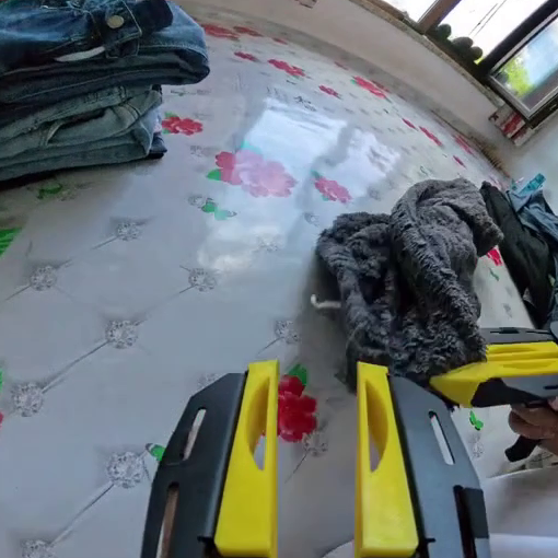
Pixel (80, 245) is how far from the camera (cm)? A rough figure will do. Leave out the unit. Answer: 34
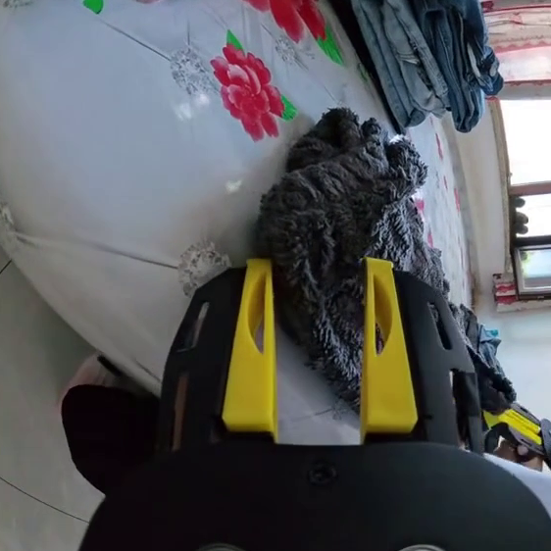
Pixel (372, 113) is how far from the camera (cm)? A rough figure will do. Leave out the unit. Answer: 38
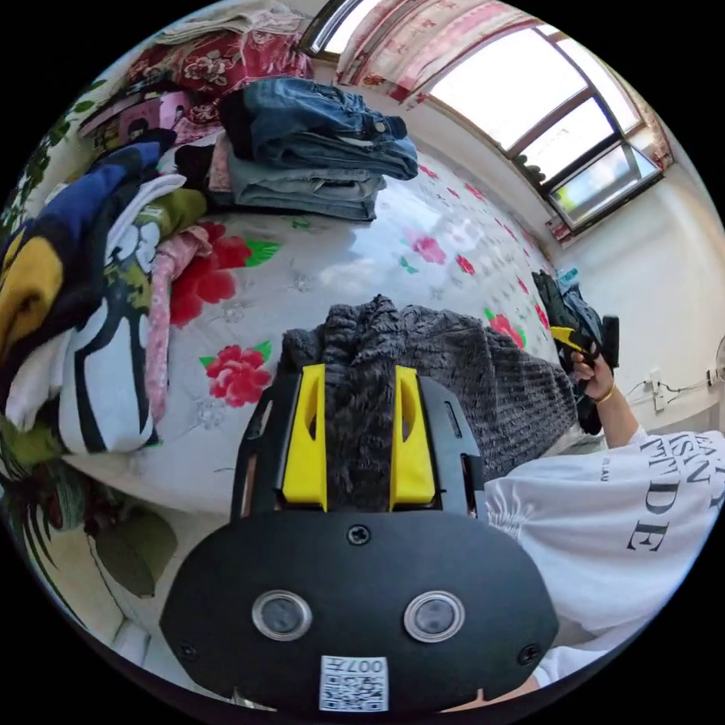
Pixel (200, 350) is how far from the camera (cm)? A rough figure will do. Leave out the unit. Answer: 23
